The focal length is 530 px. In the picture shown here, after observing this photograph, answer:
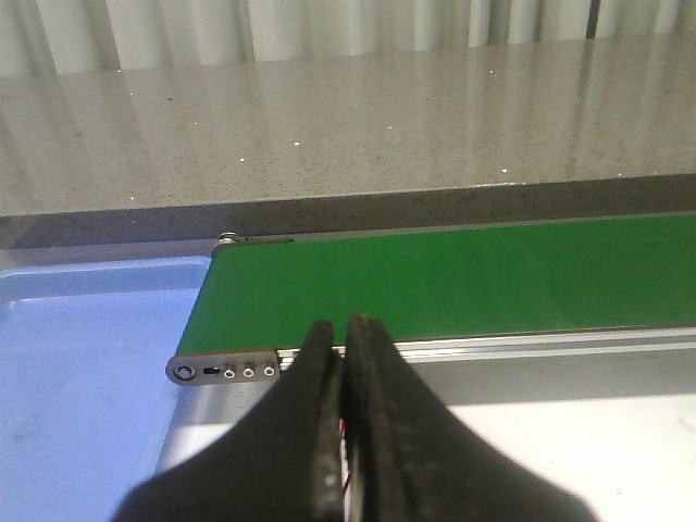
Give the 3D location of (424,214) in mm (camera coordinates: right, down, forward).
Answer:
(79, -23, 554)

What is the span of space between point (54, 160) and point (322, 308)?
1.530 feet

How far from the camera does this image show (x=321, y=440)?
0.073 m

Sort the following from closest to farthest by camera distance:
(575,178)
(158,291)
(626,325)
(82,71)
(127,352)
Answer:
1. (626,325)
2. (127,352)
3. (575,178)
4. (158,291)
5. (82,71)

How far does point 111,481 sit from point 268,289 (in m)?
0.178

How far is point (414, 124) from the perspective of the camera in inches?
27.90

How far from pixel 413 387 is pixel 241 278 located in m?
0.399

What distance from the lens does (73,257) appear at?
58.2 centimetres

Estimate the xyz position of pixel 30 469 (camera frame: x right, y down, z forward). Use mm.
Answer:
(-234, 171, 395)

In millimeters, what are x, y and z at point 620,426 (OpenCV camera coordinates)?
(200, 140, 395)

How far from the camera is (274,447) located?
6.8 centimetres

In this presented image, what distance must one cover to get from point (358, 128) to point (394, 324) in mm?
375

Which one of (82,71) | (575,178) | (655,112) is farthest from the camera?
(82,71)

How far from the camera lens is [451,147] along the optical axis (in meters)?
0.631

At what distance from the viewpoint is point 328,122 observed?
0.744 m

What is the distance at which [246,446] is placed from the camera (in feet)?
0.225

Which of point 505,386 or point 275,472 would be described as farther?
point 505,386

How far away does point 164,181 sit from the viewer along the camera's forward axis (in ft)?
1.993

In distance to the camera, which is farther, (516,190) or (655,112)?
(655,112)

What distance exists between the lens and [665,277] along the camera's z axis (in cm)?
42.8

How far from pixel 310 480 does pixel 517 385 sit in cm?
41.0

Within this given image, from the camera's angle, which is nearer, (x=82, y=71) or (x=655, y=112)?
(x=655, y=112)

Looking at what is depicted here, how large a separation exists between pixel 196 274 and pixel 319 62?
0.637 meters
